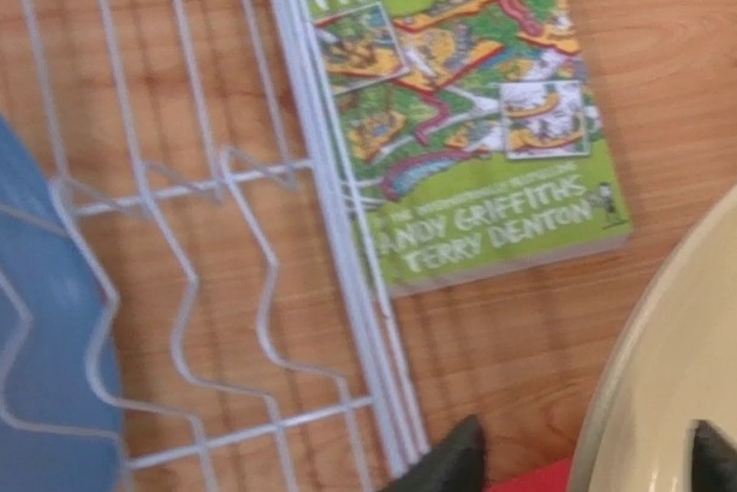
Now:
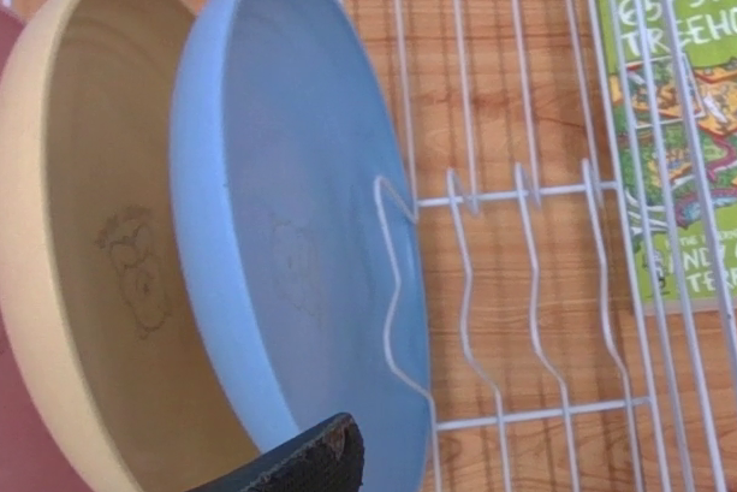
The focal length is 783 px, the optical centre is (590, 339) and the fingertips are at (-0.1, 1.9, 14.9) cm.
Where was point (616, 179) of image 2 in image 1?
[312, 156]
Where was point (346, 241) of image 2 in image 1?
out of view
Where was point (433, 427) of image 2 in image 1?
[123, 467]
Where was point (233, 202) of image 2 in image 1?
out of view
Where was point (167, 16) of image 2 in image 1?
out of view
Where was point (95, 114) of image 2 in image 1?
out of view
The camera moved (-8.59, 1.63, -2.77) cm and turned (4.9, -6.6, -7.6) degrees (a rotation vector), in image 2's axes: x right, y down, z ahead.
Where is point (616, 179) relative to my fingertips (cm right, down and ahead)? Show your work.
In image 1: (312, 156)
Lens distortion: small
Without the rotation = (312, 156) rotated by (-4.9, 6.6, 7.6) degrees = (434, 202)
Disparity in x = 434 − 616 = -182 px
Pixels from centre = 434 − 590 = -156 px
Depth = (focal length × move right − pixels from centre × move ahead) ÷ disparity = (783 × (-8.59) − (-156) × (-2.77)) ÷ (-182) = (-6725.97 − 432.12) ÷ (-182) = -7158.09 ÷ (-182) = 39.3 cm
Right of the camera = (x − centre x) × depth ÷ focal length = (616 − 590) × 39.3 ÷ 783 = 1.3 cm
Down from the camera = (y − centre y) × depth ÷ focal length = (179 − 339) × 39.3 ÷ 783 = -8.0 cm
From the fingertips = (right, down, depth) − fingertips = (1.3, -8.0, 39.3) − (-0.1, 1.9, 14.9) = (1.4, -9.9, 24.4) cm
Between the fingers? no
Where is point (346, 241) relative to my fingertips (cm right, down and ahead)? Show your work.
In image 1: out of view, so can't triangulate
Estimated depth ≈ 32.0 cm
Right of the camera = (x − centre x) × depth ÷ focal length = (346 − 590) × 32.0 ÷ 783 = -10.0 cm
Down from the camera = (y − centre y) × depth ÷ focal length = (241 − 339) × 32.0 ÷ 783 = -4.0 cm
From the fingertips = (right, down, depth) − fingertips = (-10.0, -4.0, 32.0) − (-0.1, 1.9, 14.9) = (-9.9, -5.9, 17.1) cm
Between the fingers? no
